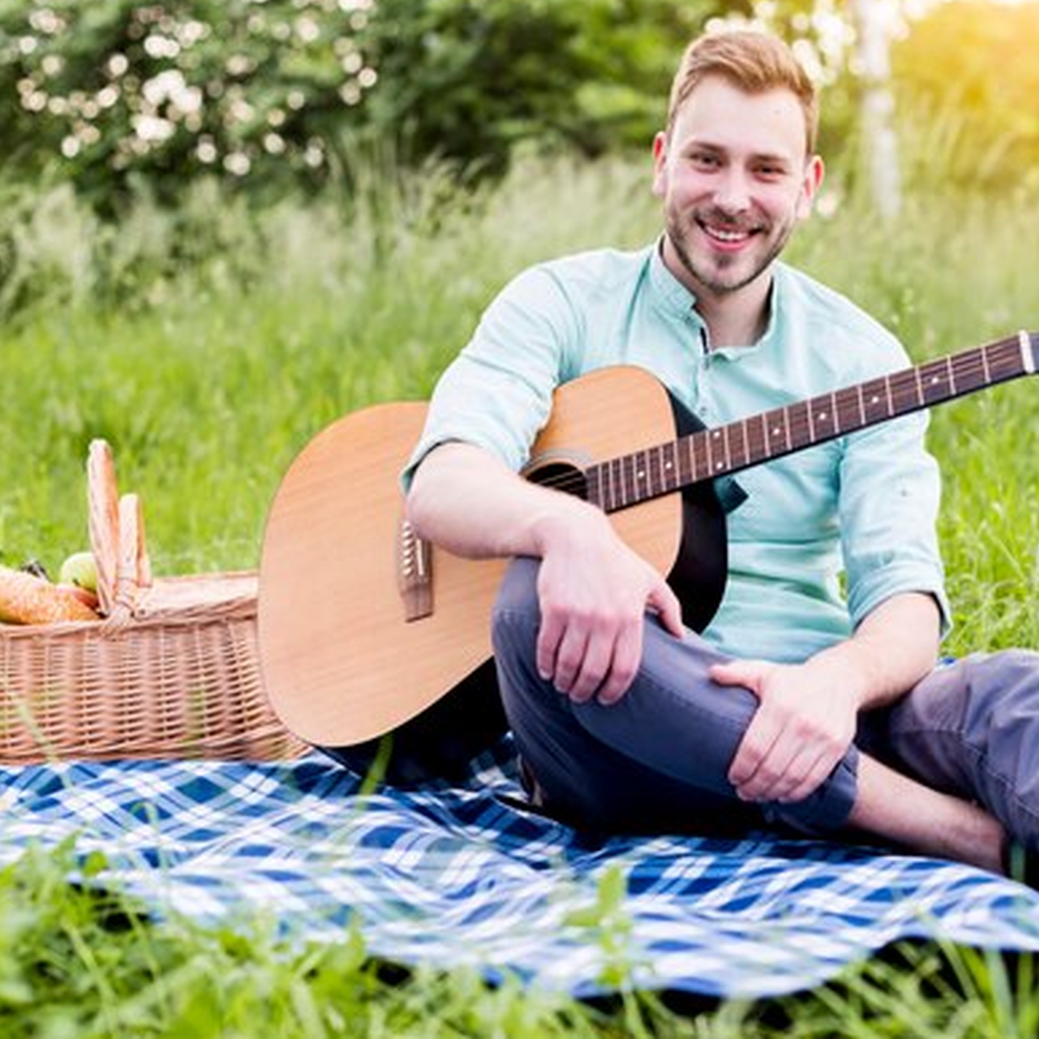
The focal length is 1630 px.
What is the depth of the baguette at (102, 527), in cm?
324.8
